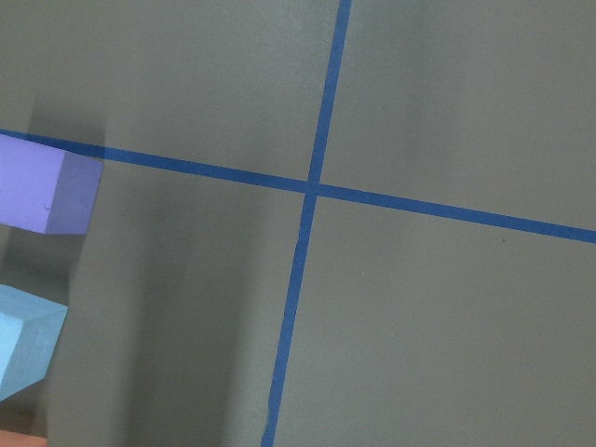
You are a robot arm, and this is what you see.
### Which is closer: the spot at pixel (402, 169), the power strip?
power strip not found

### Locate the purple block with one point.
(47, 195)

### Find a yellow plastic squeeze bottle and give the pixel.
not visible

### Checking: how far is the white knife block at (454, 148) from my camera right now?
white knife block not found

